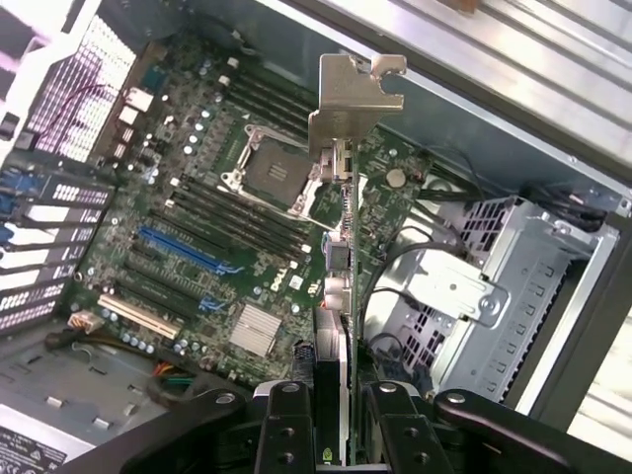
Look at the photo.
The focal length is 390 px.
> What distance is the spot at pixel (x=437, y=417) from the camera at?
9.7 centimetres
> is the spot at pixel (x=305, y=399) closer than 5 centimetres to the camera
nope
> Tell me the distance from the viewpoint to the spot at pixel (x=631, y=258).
27.2 centimetres
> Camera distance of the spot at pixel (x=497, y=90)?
43.0 centimetres
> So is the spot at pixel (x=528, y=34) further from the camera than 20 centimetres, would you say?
yep
